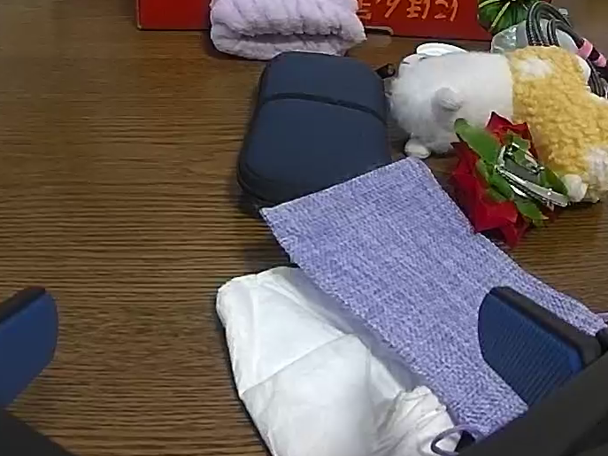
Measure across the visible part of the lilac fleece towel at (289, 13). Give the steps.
Physical size ≈ 9.7 cm
Endpoints: (210, 13), (356, 13)
Size in pixels = 356 − 210 = 146 px
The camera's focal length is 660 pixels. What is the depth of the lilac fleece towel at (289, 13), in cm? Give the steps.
Distance from the camera = focal length × physical size ÷ size in pixels = 660 × 9.7 ÷ 146 = 43.8 cm
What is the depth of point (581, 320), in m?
0.236
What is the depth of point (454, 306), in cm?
23.9
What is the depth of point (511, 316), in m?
0.123
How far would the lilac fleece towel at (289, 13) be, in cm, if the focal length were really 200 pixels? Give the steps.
Distance from the camera = focal length × physical size ÷ size in pixels = 200 × 9.7 ÷ 146 = 13.3 cm
